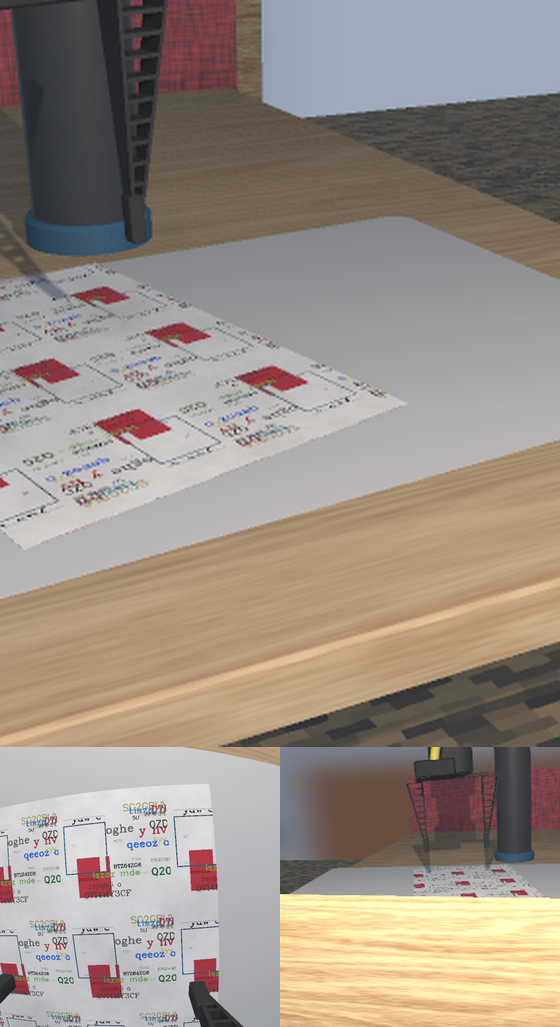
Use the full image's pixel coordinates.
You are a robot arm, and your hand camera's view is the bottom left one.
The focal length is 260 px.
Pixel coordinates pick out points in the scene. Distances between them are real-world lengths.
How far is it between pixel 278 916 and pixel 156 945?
0.333 feet

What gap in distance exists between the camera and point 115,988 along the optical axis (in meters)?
0.204

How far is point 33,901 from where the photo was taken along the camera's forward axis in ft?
0.664

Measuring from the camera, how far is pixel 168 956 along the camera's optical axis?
0.199m

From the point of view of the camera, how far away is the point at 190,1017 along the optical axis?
0.203 m

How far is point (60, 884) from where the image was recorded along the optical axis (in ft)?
0.655

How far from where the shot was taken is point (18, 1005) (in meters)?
0.212

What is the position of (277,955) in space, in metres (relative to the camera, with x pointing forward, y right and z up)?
(0.194, 0.114, -0.057)

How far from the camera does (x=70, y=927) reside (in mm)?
202

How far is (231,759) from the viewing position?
0.183 m

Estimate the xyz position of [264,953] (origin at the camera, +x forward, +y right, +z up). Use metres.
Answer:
(0.195, 0.101, -0.054)

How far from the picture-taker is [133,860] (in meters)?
0.195

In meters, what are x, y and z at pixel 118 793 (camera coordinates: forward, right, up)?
(0.191, -0.016, 0.070)
